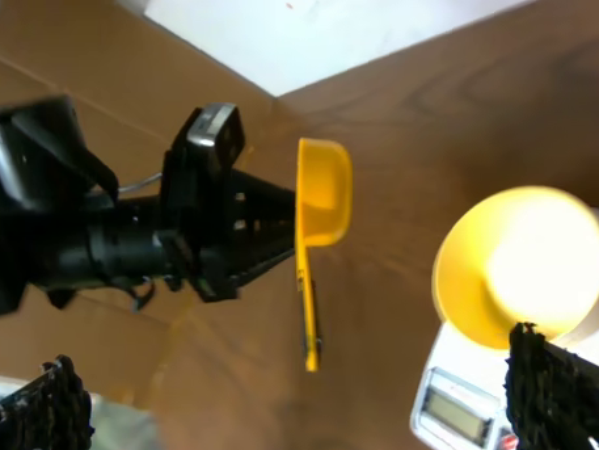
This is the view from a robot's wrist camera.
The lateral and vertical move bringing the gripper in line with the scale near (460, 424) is 146 mm to the right and 215 mm down.
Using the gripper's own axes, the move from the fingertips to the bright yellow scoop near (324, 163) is 22 mm to the right, 10 mm up and 149 mm forward.
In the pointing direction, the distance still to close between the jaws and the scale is 178 mm.
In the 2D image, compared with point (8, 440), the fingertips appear higher.
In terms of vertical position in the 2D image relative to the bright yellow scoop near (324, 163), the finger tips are further down.
